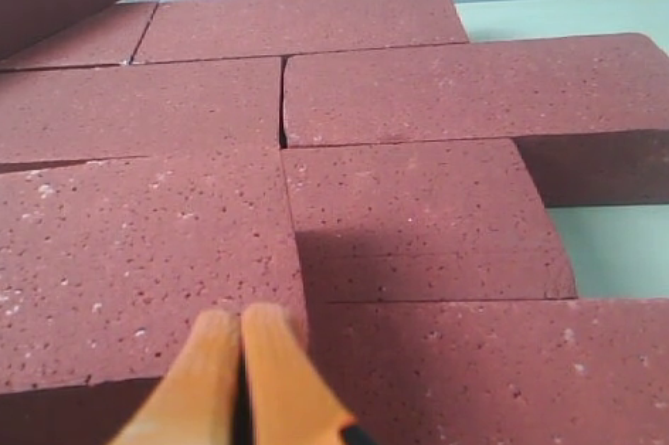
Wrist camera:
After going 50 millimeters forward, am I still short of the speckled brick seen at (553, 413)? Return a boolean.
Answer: true
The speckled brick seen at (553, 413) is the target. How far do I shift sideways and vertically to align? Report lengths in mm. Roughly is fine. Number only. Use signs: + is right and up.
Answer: 107, -90
